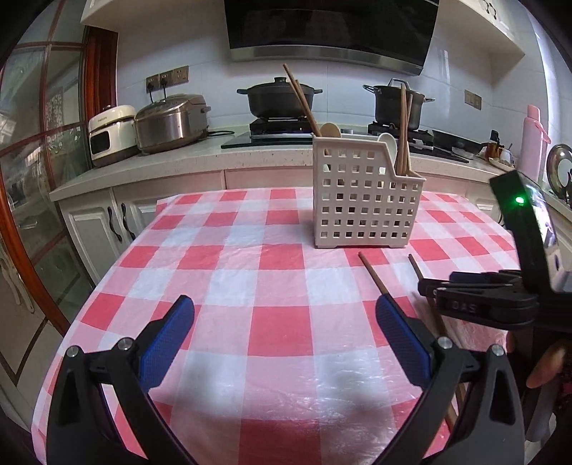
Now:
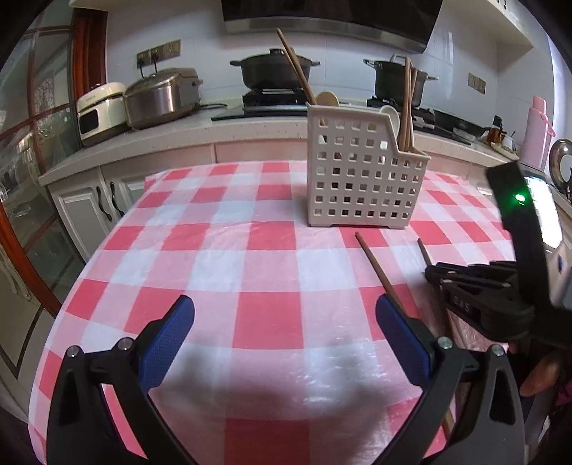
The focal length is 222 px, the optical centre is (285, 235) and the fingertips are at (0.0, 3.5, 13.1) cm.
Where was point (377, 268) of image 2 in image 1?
[379, 284]
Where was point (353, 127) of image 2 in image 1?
[354, 155]
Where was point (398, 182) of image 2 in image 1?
[396, 204]
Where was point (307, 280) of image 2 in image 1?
[315, 295]
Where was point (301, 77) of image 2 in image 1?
[305, 106]
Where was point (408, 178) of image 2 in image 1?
[406, 200]
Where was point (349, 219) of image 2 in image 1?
[352, 240]
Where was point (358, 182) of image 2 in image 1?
[359, 205]
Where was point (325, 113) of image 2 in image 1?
[329, 143]
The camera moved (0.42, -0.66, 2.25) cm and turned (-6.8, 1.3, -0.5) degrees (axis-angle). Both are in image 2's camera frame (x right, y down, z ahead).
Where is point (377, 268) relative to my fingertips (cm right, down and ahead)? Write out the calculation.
In image 1: (379, 284)
Lens distortion: too large to triangulate
Estimated depth ≈ 21.7 cm
Right of the camera ≈ 9.7 cm
Down from the camera ≈ 3.5 cm
Offset = (right, down, depth) − fingertips = (9.7, 3.5, 21.7) − (0.0, 3.5, 13.1) = (9.7, 0.0, 8.6) cm
Is that point where the fingertips would close? no
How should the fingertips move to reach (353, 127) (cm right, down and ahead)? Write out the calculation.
In image 1: (354, 155)
Lens distortion: too large to triangulate
Estimated depth ≈ 19.9 cm
Right of the camera ≈ 7.0 cm
Down from the camera ≈ -11.0 cm
Offset = (right, down, depth) − fingertips = (7.0, -11.0, 19.9) − (0.0, 3.5, 13.1) = (7.0, -14.5, 6.8) cm
Is that point where the fingertips would close? no
